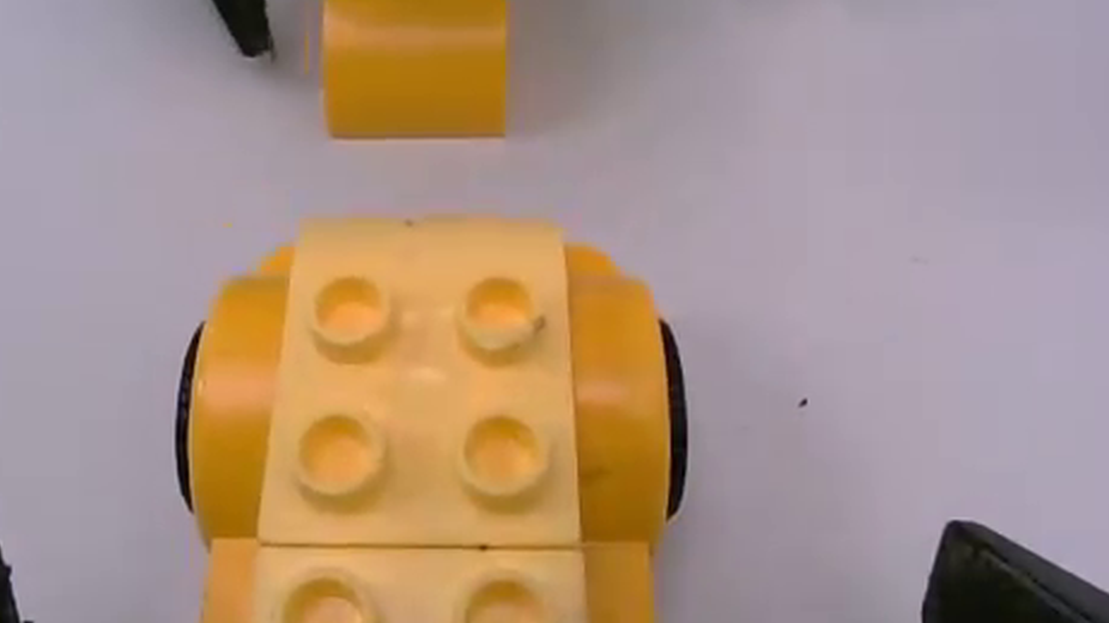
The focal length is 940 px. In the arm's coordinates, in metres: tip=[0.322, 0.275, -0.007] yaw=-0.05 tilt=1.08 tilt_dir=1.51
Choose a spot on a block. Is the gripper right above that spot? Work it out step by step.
Block: at (417, 61)
Going straight down, the gripper lands at: (472, 583)
Gap right in the picture ≈ -0.008 m
Gap up in the picture ≈ 0.091 m
Picture right, in the arm's axes = (cos(yaw), sin(yaw)) = (cos(-0.05), sin(-0.05)) = (0.999, -0.050)
Picture up, in the arm's axes = (-sin(yaw), cos(yaw)) = (0.050, 0.999)
Move = gap right * picture right + gap up * picture up = -0.008 * (0.999, -0.050) + 0.091 * (0.050, 0.999) = (-0.003, 0.091) m
Goal = tip + move = (0.322, 0.275) + (-0.003, 0.091) = (0.319, 0.366) m
Distance to move = sqrt((-0.003)^2 + 0.091^2) = 0.091 m
Lined up (within 0.02 m)? 0.091 >= 0.02, so no
